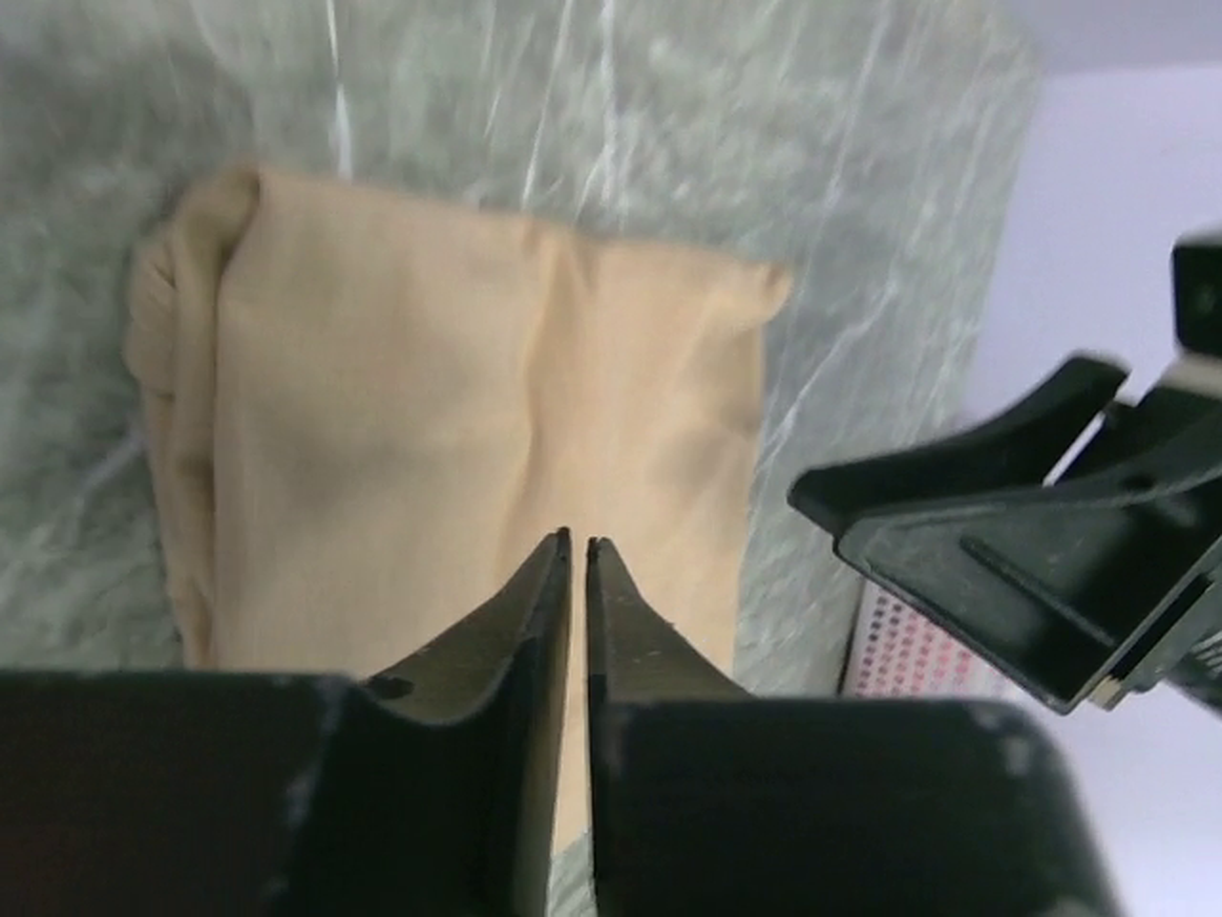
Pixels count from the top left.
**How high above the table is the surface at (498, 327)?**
2.1 centimeters

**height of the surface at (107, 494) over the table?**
0.0 centimeters

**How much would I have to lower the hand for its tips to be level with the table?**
8.3 centimeters

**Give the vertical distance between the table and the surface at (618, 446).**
2.0 centimeters

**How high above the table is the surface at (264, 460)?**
1.6 centimeters

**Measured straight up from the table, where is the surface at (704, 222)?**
0.0 centimeters

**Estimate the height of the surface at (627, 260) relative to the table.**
2.0 centimeters

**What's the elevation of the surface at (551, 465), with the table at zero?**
2.0 centimeters

